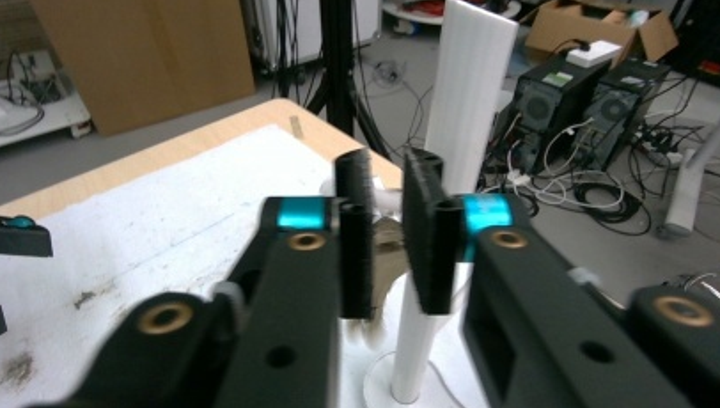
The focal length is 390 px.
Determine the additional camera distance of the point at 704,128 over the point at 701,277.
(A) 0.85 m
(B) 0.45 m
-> B
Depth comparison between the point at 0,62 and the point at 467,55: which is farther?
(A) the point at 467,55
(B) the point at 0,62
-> B
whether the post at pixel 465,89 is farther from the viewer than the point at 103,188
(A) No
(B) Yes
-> A
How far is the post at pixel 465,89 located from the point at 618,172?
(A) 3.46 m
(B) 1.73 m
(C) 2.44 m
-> B
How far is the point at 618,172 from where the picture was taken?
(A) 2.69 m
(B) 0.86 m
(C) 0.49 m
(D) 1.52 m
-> D
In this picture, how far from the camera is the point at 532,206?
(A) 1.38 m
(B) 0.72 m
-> A
